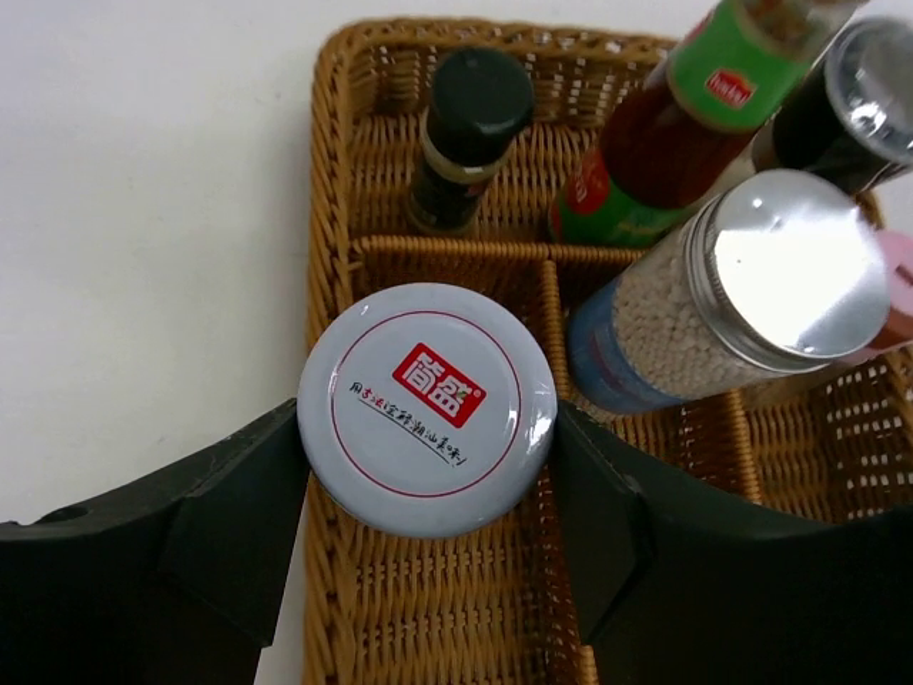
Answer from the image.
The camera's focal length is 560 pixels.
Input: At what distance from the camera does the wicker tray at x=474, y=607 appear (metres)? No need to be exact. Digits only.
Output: 0.26
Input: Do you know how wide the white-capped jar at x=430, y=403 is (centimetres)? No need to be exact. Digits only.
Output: 6
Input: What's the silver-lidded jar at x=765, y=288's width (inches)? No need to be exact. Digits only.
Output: 2
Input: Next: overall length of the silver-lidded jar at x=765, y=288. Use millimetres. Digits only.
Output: 118
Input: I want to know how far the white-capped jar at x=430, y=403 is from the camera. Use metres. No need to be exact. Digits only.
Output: 0.13
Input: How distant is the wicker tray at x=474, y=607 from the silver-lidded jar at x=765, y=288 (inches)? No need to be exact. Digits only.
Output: 7
